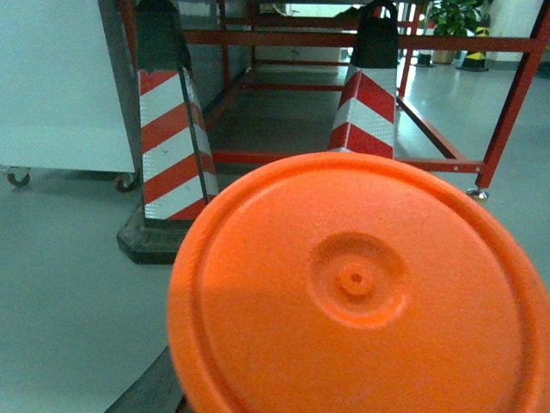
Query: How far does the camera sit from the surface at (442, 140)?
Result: approximately 152.3 centimeters
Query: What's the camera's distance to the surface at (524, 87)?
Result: approximately 111.2 centimeters
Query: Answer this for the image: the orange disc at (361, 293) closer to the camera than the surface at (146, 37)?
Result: yes
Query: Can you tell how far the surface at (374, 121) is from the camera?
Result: approximately 91.3 centimeters
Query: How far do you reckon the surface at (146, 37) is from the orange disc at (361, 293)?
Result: approximately 91.1 centimeters
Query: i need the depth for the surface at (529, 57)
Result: approximately 106.7 centimeters
